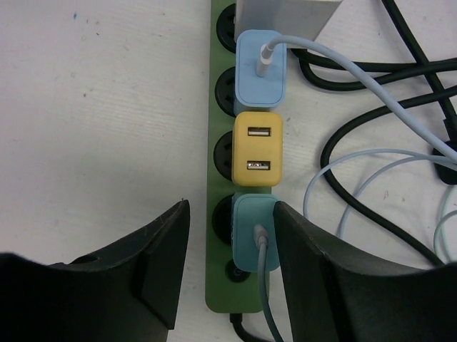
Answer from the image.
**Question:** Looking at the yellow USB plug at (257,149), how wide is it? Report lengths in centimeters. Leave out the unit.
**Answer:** 2.6

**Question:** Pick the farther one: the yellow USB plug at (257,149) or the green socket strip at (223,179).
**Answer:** green socket strip

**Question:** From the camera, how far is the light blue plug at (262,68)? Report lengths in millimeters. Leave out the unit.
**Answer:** 138

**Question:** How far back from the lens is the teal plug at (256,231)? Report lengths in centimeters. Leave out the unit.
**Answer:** 14.0

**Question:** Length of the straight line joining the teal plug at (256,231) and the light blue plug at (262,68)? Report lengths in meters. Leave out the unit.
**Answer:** 0.081

